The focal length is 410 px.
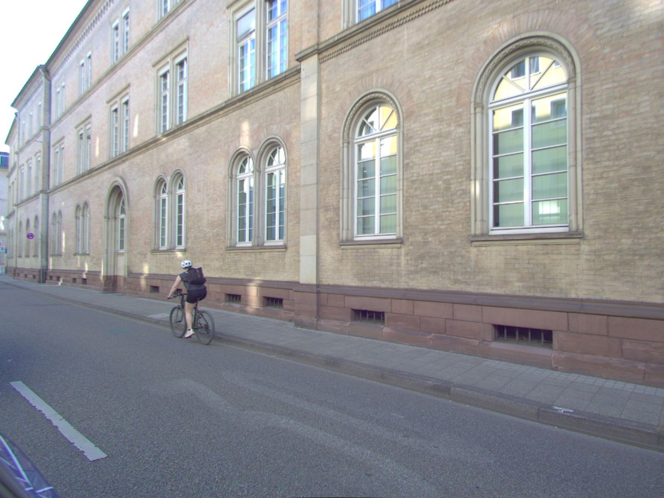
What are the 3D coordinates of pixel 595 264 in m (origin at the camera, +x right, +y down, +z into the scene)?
(3.38, 0.20, 5.25)

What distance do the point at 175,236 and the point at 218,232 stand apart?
337 cm

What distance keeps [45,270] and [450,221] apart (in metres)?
29.6

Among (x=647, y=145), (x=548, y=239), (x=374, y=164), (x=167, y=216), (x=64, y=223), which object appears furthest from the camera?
(x=64, y=223)

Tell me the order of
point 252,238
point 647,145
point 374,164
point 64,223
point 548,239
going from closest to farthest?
point 647,145 → point 548,239 → point 374,164 → point 252,238 → point 64,223

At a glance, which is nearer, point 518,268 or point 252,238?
point 518,268

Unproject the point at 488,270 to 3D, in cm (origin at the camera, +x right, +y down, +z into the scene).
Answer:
(238, 32, 626)

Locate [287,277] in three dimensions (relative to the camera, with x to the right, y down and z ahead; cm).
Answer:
(-107, 67, 1005)

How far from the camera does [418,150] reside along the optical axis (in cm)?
717

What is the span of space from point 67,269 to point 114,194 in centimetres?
792

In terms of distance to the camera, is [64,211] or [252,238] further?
[64,211]

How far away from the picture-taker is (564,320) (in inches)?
212

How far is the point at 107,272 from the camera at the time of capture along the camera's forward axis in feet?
64.3

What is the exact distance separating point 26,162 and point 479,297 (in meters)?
36.6

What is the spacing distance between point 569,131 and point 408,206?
8.75 ft

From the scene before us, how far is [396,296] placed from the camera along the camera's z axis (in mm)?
7302

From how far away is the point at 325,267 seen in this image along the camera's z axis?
28.6ft

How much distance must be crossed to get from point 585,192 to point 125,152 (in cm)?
1821

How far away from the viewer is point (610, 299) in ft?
16.7

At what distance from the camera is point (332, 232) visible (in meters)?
8.61

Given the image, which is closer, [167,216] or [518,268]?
[518,268]

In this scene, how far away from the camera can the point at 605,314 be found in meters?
5.09

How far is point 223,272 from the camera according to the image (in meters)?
12.2
